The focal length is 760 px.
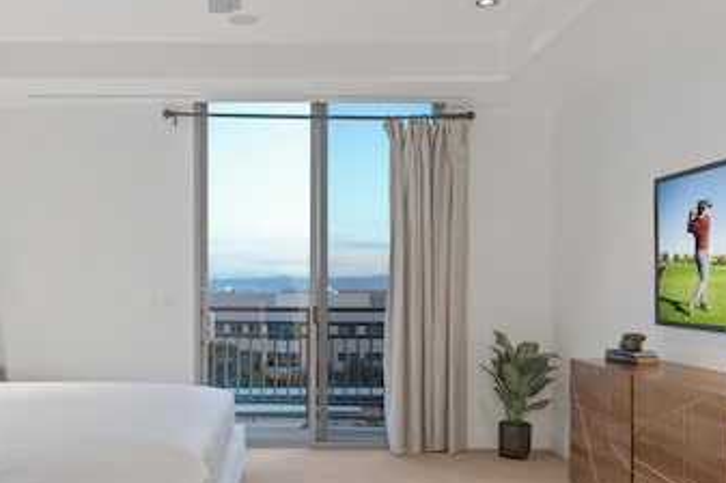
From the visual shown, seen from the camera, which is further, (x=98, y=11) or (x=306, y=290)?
(x=306, y=290)

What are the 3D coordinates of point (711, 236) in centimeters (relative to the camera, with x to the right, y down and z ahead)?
(158, -1, 361)

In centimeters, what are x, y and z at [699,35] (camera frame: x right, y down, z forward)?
(159, -97, 387)

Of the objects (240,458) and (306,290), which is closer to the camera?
(240,458)

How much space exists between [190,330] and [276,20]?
2.31m

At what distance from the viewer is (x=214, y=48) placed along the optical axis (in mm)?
4956

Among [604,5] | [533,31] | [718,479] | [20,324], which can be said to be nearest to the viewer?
[718,479]

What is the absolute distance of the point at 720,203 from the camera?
139 inches

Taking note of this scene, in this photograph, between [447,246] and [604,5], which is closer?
[604,5]

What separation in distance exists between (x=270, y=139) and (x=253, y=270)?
993 millimetres

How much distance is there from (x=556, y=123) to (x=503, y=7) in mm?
1564

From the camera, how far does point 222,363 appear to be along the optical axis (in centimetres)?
574

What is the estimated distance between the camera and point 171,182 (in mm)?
5584

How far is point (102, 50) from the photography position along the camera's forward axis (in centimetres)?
487

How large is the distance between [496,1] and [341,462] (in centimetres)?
307

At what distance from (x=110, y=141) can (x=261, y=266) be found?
1.44 metres

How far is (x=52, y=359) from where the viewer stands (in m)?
5.39

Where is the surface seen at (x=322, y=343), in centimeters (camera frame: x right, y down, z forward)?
(-32, 78, 569)

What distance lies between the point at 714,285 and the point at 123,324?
3876 millimetres

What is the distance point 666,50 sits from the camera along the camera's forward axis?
165 inches

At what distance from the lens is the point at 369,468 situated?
499 centimetres

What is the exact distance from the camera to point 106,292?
5.49 meters

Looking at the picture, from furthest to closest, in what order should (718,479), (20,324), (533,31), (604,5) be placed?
(20,324)
(533,31)
(604,5)
(718,479)
